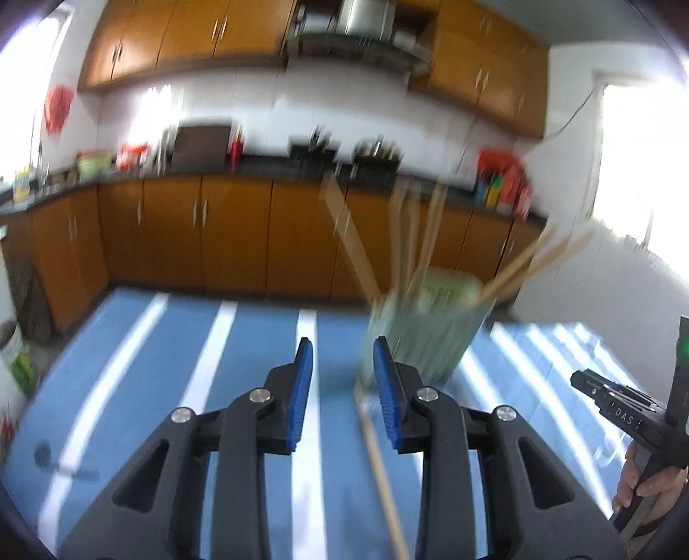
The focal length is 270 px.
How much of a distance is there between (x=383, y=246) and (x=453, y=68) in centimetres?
130.4

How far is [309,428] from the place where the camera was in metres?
0.254

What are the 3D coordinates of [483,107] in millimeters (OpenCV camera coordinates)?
(964, -1194, 1344)

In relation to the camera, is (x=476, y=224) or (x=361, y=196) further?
(x=476, y=224)

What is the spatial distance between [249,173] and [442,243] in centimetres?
116.5

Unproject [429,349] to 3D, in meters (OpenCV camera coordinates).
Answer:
(0.098, 0.077, 0.284)

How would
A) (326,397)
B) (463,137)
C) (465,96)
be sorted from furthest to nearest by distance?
(463,137) → (465,96) → (326,397)

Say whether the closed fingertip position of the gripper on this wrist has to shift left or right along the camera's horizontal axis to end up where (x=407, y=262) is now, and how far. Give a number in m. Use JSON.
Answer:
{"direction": "right", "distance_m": 0.050}

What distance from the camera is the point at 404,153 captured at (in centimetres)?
177.1

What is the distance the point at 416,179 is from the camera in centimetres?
186.1

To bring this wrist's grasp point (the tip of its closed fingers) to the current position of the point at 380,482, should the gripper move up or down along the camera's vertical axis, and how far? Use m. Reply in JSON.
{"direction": "down", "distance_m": 0.162}

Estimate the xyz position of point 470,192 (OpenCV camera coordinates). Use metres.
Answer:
(1.077, -0.748, 1.966)

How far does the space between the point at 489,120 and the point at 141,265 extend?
2.677m

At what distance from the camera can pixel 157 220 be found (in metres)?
1.176

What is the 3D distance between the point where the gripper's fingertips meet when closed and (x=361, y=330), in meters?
0.303

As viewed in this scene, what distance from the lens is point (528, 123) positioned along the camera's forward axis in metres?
1.389

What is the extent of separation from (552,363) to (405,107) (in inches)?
73.92

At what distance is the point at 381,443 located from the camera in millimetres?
249

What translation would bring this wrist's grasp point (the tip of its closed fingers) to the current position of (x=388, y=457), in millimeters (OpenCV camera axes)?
(47, 151, 102)

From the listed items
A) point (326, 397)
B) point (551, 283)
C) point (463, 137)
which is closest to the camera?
point (326, 397)

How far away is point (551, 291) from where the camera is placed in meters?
1.511

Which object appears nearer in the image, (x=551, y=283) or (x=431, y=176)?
(x=551, y=283)

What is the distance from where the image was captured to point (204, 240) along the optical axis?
4.226ft

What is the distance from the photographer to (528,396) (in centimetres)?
32.5

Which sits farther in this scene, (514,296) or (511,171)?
(514,296)

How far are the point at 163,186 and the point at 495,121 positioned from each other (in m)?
2.292

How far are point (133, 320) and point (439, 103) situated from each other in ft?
7.035
